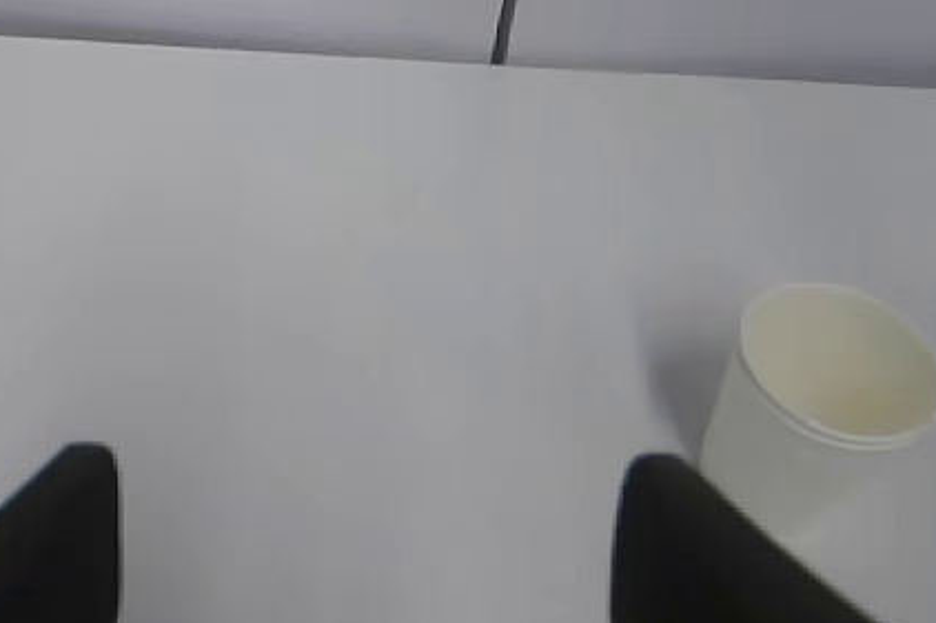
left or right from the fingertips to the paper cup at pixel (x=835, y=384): right
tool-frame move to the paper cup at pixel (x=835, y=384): 18.8 cm right, 15.2 cm down and 28.9 cm forward
